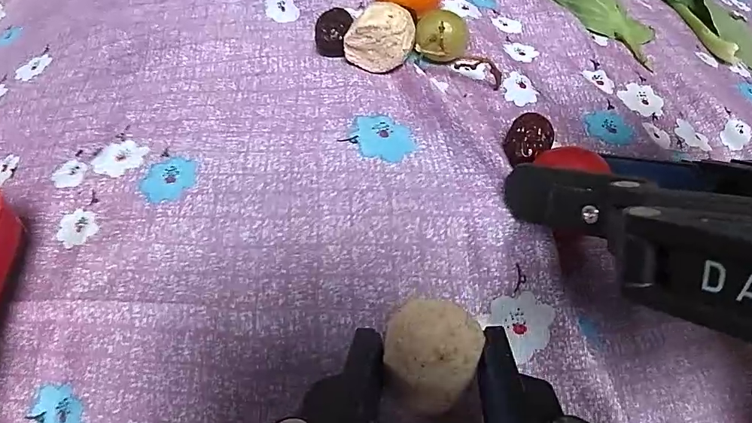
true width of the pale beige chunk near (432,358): 2.3 centimeters
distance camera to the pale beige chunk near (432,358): 10.6 centimeters
